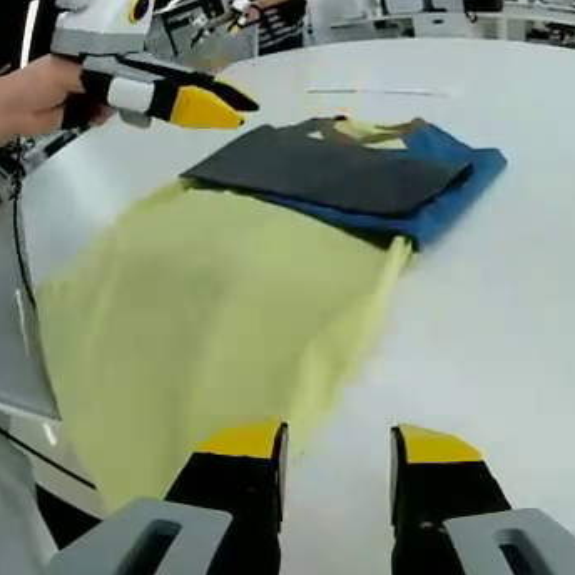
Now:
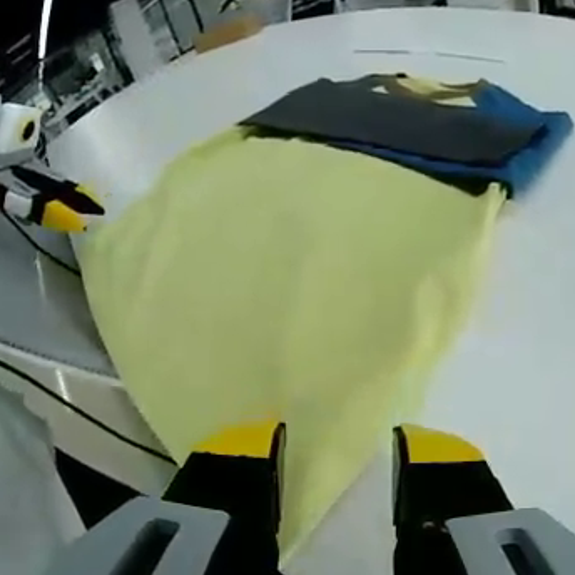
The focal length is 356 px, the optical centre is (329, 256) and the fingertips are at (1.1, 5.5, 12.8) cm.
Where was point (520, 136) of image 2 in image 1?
[437, 182]
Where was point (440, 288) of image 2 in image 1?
[329, 348]
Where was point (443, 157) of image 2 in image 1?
[357, 210]
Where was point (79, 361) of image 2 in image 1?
[30, 405]
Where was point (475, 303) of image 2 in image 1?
[366, 358]
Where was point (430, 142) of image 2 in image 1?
[346, 194]
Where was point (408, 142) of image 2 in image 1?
[326, 195]
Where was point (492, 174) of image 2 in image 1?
[399, 227]
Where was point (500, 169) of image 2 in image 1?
[410, 221]
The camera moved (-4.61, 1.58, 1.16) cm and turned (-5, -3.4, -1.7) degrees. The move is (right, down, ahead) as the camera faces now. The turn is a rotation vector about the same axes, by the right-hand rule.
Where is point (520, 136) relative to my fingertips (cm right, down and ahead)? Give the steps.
Same point in image 1: (437, 182)
Lens distortion: too large to triangulate
Depth by eye ~ 23.8 cm
Right of the camera ~ 15.0 cm
Down from the camera ~ -9.4 cm
Offset = (right, down, depth) - fingertips = (15.0, -9.4, 23.8) - (1.1, 5.5, 12.8) = (13.9, -14.9, 11.0) cm
Between the fingers? no
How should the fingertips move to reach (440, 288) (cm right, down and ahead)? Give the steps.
Same point in image 1: (329, 348)
Lens distortion: small
Corrected for the turn = (329, 348) rotated by (5, 3.4, 1.7) degrees = (348, 316)
Disparity in x = 348 - 440 = -92 px
Pixels from centre = 348 - 329 = 19 px
Depth = (focal length * move right - pixels from centre * move ahead) / disparity = (356 * (-4.61) - 19 * 1.16) / (-92) = (-1641.16 - 22.04) / (-92) = -1663.2 / (-92) = 18.1 cm
Right of the camera ~ 5.8 cm
Down from the camera ~ 1.7 cm
Offset = (right, down, depth) - fingertips = (5.8, 1.7, 18.1) - (1.1, 5.5, 12.8) = (4.7, -3.8, 5.3) cm
Between the fingers? no
